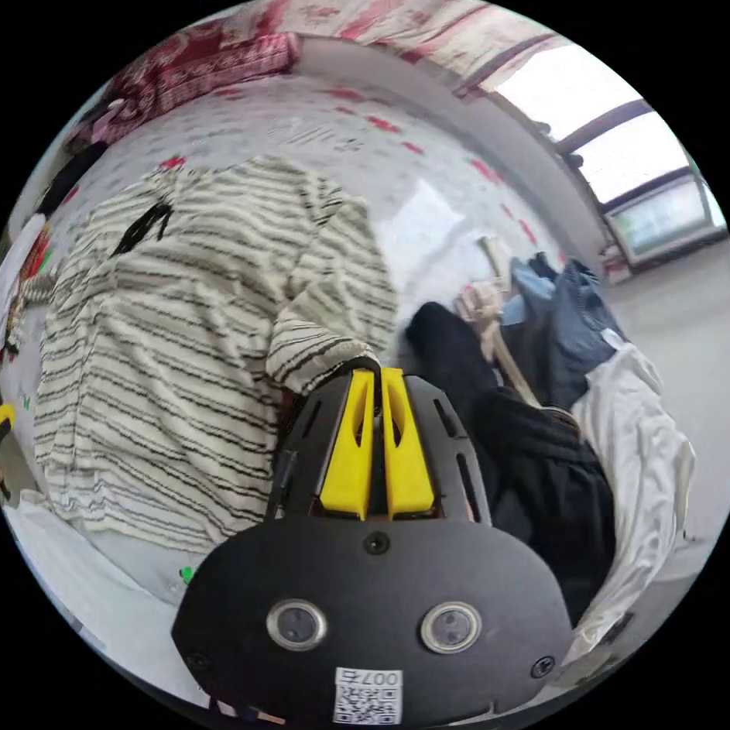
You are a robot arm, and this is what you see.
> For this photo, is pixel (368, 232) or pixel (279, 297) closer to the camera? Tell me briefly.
Should be pixel (279, 297).
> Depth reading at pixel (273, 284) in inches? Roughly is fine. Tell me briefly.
Its depth is about 11 inches.
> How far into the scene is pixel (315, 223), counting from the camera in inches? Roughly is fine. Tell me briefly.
The depth is 12 inches.
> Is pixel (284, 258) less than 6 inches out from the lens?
No
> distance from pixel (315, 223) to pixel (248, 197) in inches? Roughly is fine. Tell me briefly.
5 inches or so.
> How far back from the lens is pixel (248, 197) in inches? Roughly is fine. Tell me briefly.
Depth: 11 inches.
